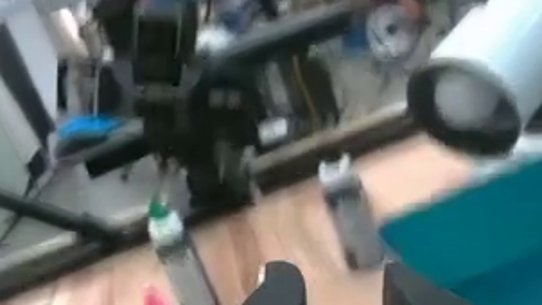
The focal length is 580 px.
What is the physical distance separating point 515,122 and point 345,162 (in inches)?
6.06

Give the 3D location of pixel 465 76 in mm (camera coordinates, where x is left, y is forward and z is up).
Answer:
(-169, 503, 66)

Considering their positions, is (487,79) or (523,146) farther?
(523,146)

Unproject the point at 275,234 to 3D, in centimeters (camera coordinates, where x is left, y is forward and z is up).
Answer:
(-0.5, 63.5, -9.0)

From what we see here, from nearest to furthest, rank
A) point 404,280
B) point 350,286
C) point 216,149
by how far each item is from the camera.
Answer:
1. point 404,280
2. point 350,286
3. point 216,149

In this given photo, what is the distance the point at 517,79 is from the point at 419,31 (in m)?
4.565

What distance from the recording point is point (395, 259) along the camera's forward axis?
381 mm

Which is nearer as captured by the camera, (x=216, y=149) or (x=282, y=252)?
(x=282, y=252)

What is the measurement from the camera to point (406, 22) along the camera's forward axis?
15.843 ft

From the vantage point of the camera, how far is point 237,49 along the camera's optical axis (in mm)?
1349

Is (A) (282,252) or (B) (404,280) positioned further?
(A) (282,252)

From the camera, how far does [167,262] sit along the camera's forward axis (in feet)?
1.649

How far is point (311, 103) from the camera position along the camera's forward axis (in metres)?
2.065

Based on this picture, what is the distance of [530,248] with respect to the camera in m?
0.431

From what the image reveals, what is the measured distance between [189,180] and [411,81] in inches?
13.44

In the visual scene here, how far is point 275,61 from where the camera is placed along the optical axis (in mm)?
1356

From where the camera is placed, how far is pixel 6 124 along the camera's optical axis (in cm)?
490.0

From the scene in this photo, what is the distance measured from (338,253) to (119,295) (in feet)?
0.814

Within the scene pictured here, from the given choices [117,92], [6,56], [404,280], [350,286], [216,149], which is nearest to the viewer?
[404,280]

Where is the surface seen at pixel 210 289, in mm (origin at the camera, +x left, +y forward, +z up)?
(54, 521, -124)

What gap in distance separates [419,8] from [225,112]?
175.98 inches

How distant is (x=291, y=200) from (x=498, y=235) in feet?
1.046

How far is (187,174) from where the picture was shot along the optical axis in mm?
758
